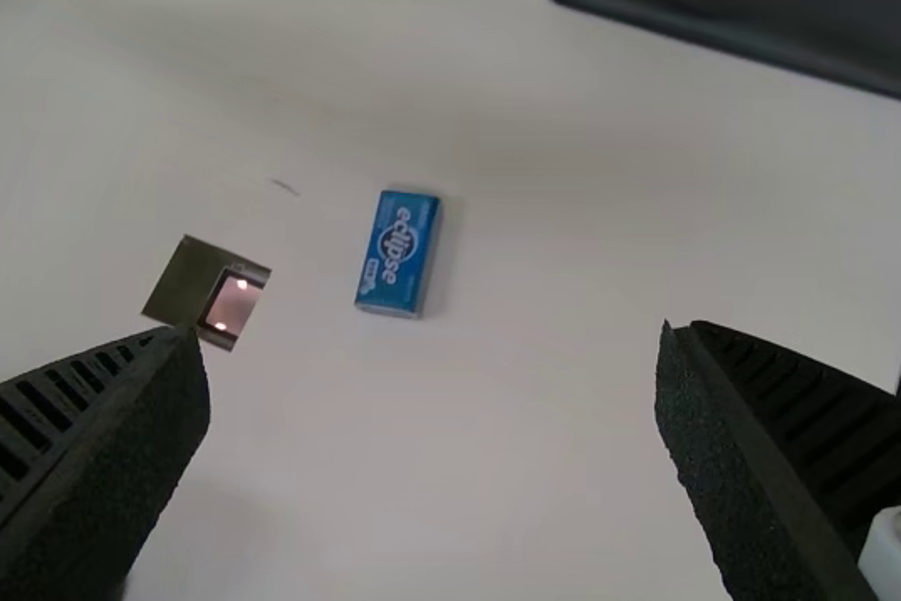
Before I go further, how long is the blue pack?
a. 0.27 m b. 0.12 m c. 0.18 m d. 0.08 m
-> d.
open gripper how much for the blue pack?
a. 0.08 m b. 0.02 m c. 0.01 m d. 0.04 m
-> d.
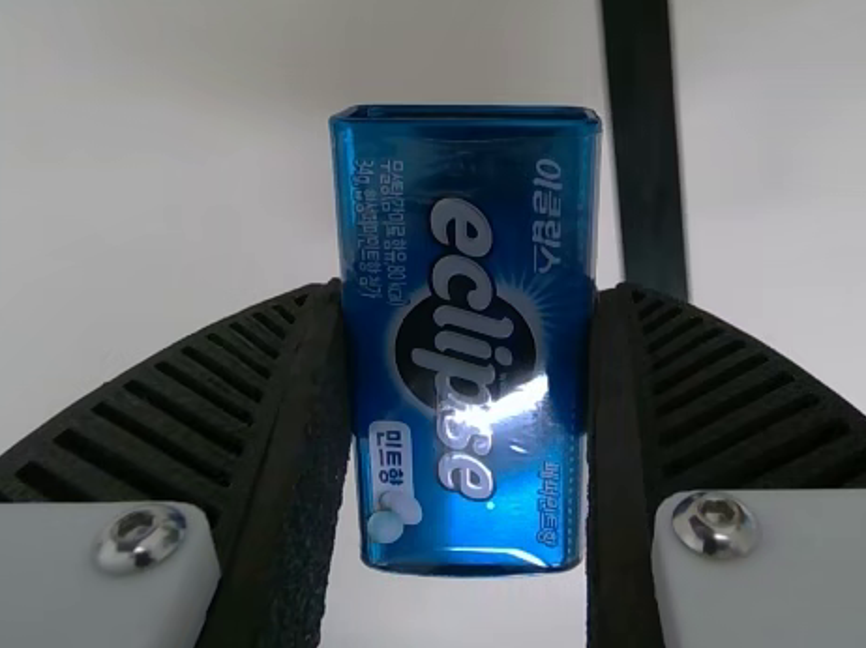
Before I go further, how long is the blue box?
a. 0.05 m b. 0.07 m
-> b.
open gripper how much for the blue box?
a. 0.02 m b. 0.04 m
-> b.
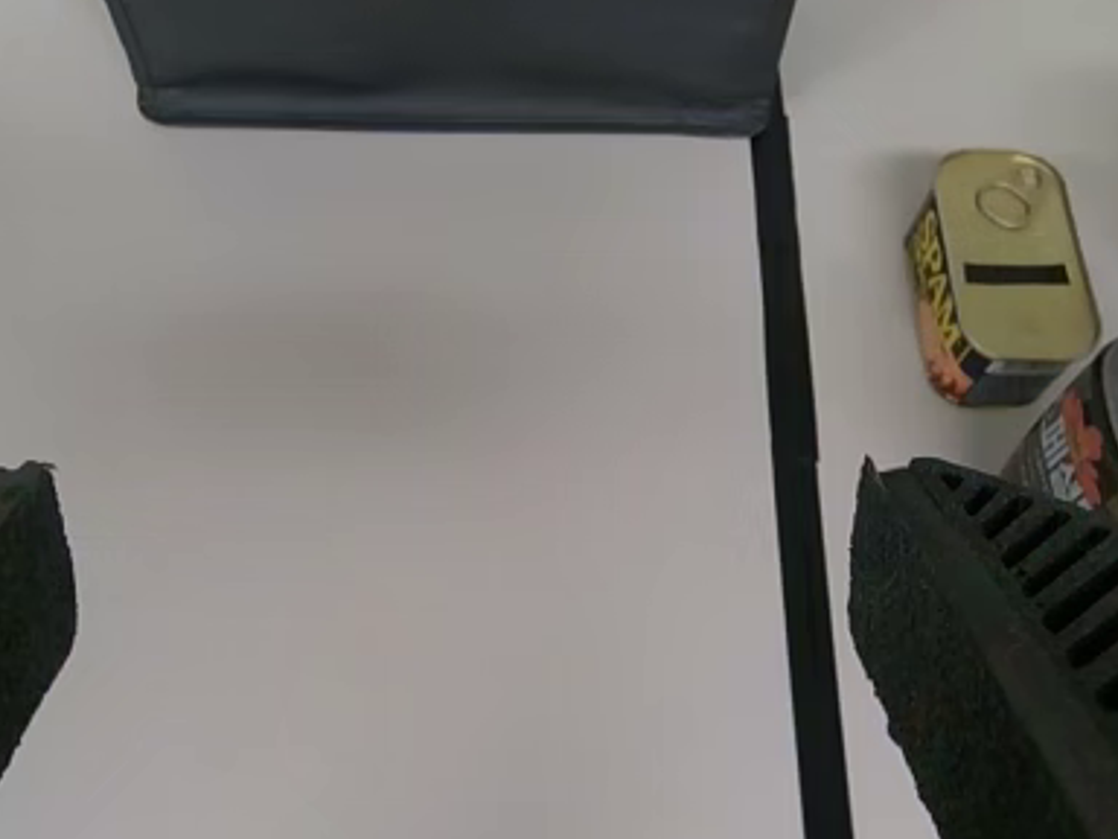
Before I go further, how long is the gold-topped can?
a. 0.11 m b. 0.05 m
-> a.
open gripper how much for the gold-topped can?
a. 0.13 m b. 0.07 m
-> b.
